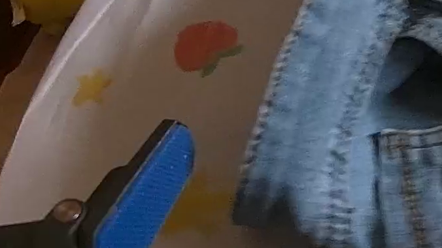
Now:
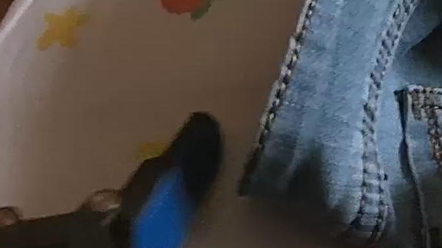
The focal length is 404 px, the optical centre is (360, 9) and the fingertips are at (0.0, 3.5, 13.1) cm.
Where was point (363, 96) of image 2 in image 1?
[329, 145]
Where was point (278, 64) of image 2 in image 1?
[251, 125]
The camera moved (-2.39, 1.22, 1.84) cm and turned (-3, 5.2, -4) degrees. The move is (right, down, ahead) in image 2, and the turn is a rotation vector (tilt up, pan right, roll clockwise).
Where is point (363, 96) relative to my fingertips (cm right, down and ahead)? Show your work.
Same point in image 1: (329, 145)
Lens distortion: small
With the camera's turn undone = (329, 145) rotated by (3, -5.2, 4) degrees = (284, 120)
Parallax in x = 284 - 363 = -79 px
Pixels from centre = 284 - 360 = -76 px
Depth = (focal length * move right - pixels from centre * move ahead) / parallax = (404 * (-2.39) - (-76) * 1.84) / (-79) = (-965.56 - (-139.84)) / (-79) = -825.72 / (-79) = 10.5 cm
Right of the camera = (x - centre x) * depth / focal length = (363 - 360) * 10.5 / 404 = 0.1 cm
Down from the camera = (y - centre y) * depth / focal length = (96 - 9) * 10.5 / 404 = 2.3 cm
From the fingertips = (right, down, depth) - fingertips = (0.1, 2.3, 10.5) - (0.0, 3.5, 13.1) = (0.1, -1.2, -2.6) cm
Is that point where the fingertips would close? no
